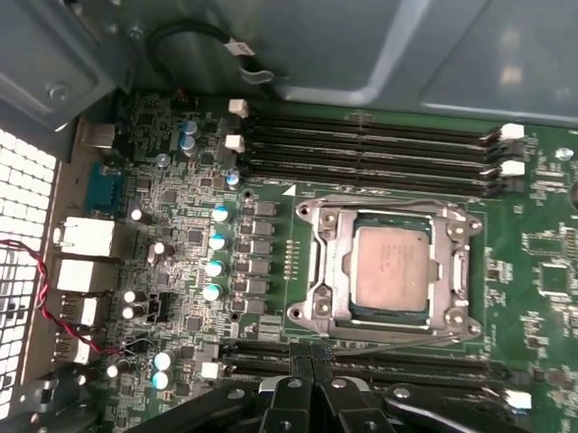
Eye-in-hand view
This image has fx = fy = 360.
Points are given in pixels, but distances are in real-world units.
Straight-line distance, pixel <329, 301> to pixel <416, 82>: 120 millimeters.
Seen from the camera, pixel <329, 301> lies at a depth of 184 millimeters.
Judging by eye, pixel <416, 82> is 179 millimeters from the camera.
